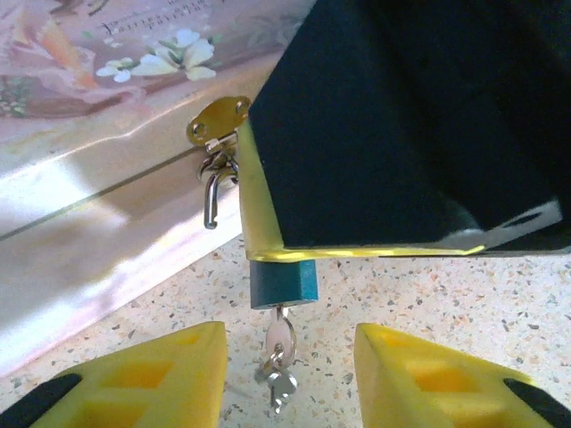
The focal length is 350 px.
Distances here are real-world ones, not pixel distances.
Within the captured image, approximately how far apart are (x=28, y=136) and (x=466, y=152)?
10.1cm

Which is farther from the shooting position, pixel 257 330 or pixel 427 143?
pixel 257 330

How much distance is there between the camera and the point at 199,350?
73 millimetres

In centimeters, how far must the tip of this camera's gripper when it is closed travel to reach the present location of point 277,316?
0.9

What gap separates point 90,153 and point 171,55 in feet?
0.139

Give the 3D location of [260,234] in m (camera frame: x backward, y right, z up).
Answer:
(-0.076, -0.006, -0.005)

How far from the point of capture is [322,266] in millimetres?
161

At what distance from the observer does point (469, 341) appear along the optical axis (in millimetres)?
141

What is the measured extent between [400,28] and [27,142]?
0.092 meters

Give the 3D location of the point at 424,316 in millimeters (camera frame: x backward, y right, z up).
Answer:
(-147, 59, -44)

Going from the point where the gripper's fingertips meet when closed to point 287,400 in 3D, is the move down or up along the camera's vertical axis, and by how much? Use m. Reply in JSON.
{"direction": "down", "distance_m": 0.036}

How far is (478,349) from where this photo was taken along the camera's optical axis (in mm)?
139

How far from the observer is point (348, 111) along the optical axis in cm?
6.3

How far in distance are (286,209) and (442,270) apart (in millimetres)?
117

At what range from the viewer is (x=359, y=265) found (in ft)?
0.527

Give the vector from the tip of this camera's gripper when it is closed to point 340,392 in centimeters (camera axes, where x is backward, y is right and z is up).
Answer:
(-3.8, 2.0, -3.4)

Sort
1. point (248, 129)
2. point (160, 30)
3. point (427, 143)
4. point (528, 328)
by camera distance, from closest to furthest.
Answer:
1. point (427, 143)
2. point (248, 129)
3. point (160, 30)
4. point (528, 328)

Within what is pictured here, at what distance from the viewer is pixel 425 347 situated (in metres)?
0.075

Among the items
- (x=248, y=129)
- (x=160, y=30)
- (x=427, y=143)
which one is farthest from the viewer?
(x=160, y=30)

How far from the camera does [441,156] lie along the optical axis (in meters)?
0.054

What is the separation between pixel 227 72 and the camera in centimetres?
10.3

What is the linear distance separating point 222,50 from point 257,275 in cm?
7.2

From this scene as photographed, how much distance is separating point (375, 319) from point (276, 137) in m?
0.102

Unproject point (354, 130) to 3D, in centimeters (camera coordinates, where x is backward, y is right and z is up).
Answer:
(-6.2, 1.2, 1.5)

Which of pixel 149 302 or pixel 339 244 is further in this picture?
pixel 149 302

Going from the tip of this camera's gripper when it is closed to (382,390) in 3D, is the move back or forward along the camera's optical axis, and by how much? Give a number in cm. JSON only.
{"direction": "back", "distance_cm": 2.5}
